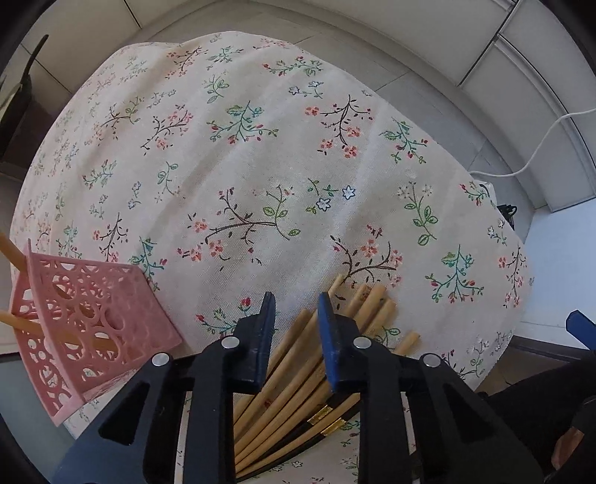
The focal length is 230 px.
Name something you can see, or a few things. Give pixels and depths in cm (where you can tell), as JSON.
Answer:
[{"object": "pink lattice holder", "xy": [75, 328]}, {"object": "floral tablecloth", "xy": [261, 168], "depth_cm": 15.2}]

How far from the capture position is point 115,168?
15.7 centimetres

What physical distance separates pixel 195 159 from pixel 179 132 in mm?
37

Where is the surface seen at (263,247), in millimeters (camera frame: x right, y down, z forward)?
(-22, 2, 145)

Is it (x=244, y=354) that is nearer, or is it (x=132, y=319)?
(x=244, y=354)

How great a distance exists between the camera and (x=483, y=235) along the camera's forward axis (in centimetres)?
14.2

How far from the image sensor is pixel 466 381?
0.411 feet

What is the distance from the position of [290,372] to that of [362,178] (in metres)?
0.139

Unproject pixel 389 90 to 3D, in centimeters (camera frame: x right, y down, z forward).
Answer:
(23.3, -39.4, 46.2)

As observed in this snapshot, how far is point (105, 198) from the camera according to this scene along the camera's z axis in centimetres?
15.4

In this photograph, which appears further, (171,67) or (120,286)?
(171,67)

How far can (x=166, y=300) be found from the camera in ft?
0.464

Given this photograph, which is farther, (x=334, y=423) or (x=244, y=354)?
(x=334, y=423)

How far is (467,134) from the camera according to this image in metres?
0.445

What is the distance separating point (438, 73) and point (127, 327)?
0.743m

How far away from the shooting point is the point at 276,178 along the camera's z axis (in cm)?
15.1

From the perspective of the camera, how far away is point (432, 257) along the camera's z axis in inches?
5.62

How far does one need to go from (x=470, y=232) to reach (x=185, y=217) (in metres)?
0.215
